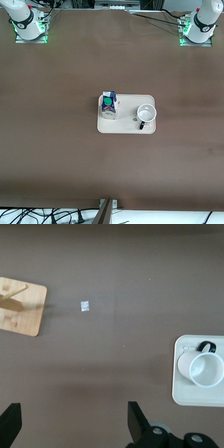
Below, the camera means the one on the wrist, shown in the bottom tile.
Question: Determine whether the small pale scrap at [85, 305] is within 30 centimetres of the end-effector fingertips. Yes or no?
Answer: no

